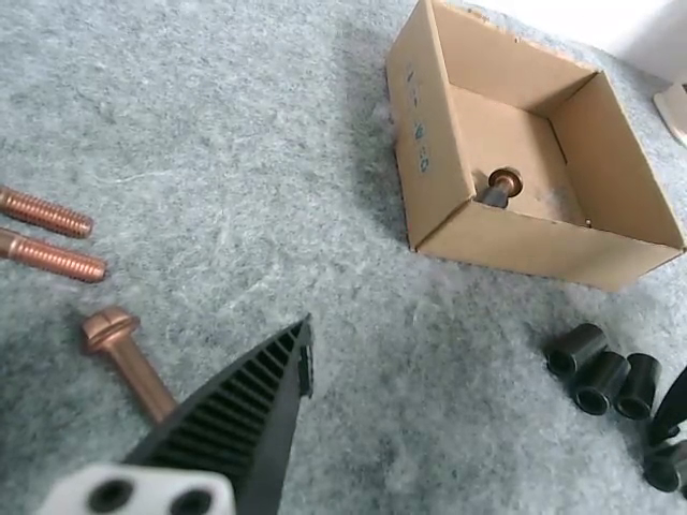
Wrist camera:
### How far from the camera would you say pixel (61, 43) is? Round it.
23 centimeters

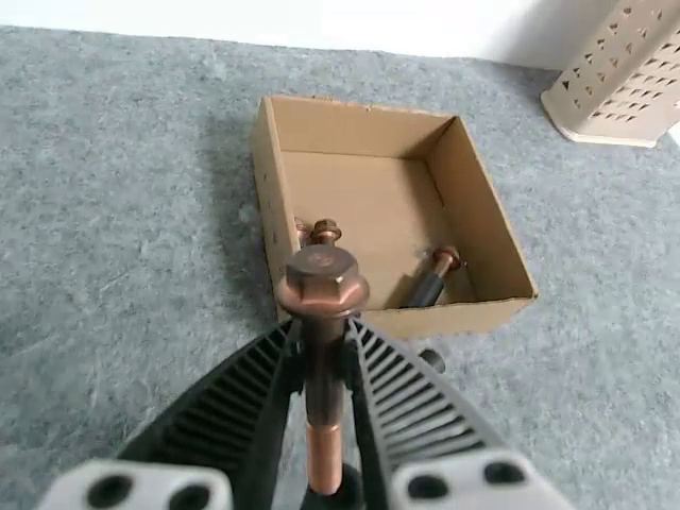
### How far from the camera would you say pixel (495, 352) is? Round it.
32 centimeters

